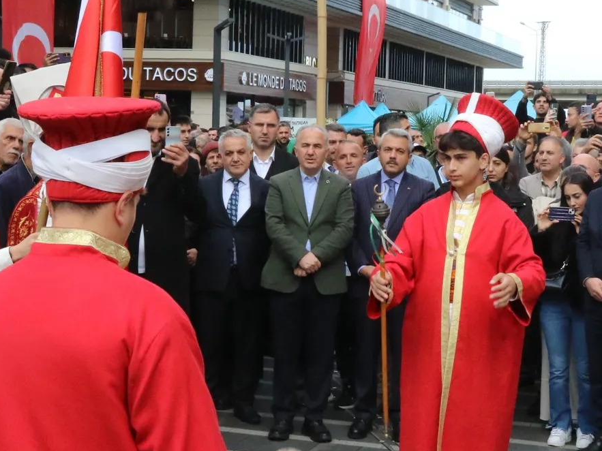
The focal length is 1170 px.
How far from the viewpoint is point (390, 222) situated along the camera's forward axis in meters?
8.56

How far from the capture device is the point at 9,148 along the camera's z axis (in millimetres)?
7290

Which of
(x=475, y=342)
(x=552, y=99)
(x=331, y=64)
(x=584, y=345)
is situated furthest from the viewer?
(x=331, y=64)

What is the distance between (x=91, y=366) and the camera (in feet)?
8.09

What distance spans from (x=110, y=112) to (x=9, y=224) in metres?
3.73

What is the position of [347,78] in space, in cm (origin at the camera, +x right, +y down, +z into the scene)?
(199, -631, 4980)

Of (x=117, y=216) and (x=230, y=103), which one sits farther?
(x=230, y=103)

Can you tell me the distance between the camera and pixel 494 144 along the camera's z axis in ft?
19.5

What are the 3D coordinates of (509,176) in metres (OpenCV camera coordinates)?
(1.55, -0.37, 8.63)

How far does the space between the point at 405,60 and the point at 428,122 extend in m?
38.4

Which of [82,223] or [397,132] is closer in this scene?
[82,223]

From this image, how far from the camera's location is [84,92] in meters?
4.68

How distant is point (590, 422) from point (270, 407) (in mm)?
2569

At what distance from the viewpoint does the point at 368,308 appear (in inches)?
242

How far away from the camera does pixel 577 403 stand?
847 centimetres

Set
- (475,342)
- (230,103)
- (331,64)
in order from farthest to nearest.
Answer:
(331,64), (230,103), (475,342)

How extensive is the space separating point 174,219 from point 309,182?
1035 mm

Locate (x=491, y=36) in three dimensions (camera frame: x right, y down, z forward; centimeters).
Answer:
(1051, -1045, 6389)

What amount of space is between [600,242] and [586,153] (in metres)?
1.57

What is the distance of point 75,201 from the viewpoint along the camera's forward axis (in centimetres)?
261

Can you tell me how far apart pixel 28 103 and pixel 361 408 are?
6.22 metres

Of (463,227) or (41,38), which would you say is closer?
(463,227)

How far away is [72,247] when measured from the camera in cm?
262
